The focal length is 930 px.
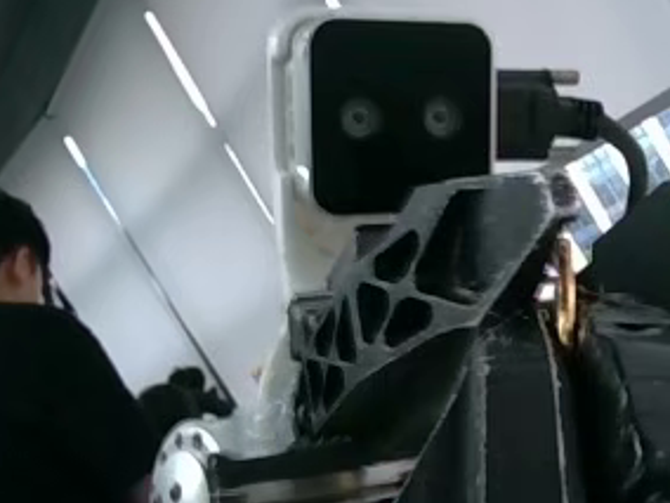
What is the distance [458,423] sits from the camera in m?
0.068

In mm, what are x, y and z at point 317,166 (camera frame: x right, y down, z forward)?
(-3, -17, 193)

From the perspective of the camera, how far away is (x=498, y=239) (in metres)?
0.100

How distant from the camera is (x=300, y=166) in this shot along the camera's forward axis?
19.3 cm

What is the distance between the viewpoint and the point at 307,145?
19.2 centimetres

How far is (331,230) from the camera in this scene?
0.197 m

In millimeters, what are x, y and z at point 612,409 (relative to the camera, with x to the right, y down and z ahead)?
(22, 12, 70)

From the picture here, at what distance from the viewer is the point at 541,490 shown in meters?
0.061

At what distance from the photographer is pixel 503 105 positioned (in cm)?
20.6

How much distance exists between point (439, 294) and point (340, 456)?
0.183ft

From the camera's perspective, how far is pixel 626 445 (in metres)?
0.065

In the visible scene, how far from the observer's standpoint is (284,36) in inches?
7.76

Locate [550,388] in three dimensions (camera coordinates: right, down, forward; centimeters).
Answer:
(1.7, 1.1, 7.0)
